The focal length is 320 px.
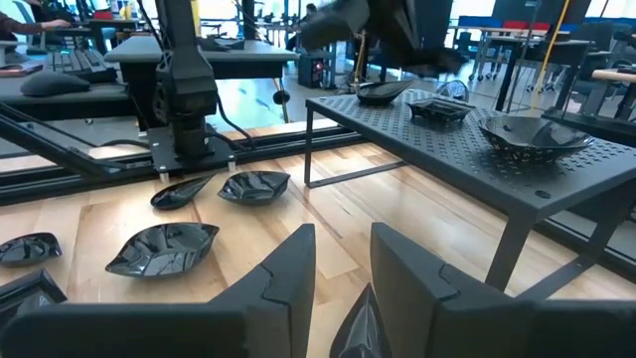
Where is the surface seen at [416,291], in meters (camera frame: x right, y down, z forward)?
(0.022, 0.024, 0.070)

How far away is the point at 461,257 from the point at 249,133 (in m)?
0.471

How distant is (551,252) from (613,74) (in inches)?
94.66

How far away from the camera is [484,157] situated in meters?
0.281

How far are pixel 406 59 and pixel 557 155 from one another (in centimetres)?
16.3

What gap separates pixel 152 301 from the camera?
0.975ft

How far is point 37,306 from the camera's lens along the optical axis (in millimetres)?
276

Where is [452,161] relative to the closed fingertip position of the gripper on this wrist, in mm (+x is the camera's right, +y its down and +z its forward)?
(105, -35, 162)

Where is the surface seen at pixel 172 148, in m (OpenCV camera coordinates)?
(-0.244, -0.056, 0.551)

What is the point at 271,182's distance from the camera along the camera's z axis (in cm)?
45.6

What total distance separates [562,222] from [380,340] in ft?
1.018

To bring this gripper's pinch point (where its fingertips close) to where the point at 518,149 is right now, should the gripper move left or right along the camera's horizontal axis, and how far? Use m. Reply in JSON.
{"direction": "right", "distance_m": 0.159}

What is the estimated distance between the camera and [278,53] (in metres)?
0.844

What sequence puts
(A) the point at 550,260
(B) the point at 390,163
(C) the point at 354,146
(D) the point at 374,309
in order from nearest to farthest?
(D) the point at 374,309, (A) the point at 550,260, (B) the point at 390,163, (C) the point at 354,146

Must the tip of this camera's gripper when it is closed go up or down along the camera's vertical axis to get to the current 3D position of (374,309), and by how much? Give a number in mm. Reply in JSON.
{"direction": "down", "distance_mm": 94}

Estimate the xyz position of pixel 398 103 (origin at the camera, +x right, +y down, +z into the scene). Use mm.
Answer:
(116, -107, 446)

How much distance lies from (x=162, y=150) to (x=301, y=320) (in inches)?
21.31

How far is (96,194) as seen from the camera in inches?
18.12

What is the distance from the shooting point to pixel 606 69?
225.0 centimetres

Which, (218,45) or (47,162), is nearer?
(47,162)

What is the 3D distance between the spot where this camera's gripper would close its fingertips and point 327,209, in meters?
0.342

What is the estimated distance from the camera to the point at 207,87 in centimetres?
48.1

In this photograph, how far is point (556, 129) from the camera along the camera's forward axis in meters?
0.294

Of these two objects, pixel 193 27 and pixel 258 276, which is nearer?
pixel 258 276

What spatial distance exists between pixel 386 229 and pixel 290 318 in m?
0.052

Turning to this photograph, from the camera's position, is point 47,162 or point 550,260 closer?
point 550,260

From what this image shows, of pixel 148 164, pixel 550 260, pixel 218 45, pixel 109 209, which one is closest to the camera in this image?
pixel 550 260
